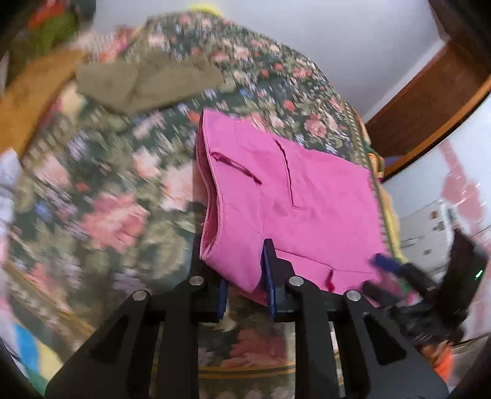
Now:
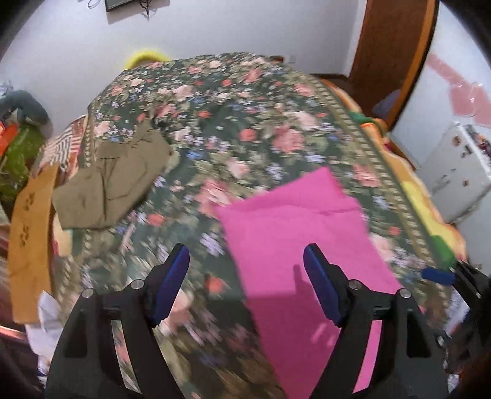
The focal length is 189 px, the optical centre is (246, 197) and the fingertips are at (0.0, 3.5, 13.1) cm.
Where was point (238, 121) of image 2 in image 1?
[286, 93]
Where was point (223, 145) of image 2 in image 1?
[270, 100]
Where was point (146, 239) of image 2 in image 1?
[179, 127]
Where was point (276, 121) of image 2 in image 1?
[314, 109]
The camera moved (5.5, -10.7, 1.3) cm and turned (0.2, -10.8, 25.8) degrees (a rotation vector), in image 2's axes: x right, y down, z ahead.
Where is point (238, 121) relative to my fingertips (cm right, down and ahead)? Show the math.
Match in image 1: (286, 93)
Lens distortion: too large to triangulate
Depth by eye ≈ 32.0 cm
Right of the camera ≈ -1.4 cm
Down from the camera ≈ -13.7 cm
Offset = (right, down, depth) - fingertips = (-1.4, -13.7, 32.0) - (0.0, 3.5, 13.1) = (-1.4, -17.2, 18.9) cm
Is that point where the fingertips would close? no
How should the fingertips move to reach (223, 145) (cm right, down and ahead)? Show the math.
Match in image 1: (270, 100)
Lens distortion: too large to triangulate
Depth by eye ≈ 29.1 cm
Right of the camera ≈ -3.6 cm
Down from the camera ≈ -8.4 cm
Offset = (right, down, depth) - fingertips = (-3.6, -8.4, 29.1) - (0.0, 3.5, 13.1) = (-3.6, -11.9, 16.0) cm
Is that point where the fingertips would close? no
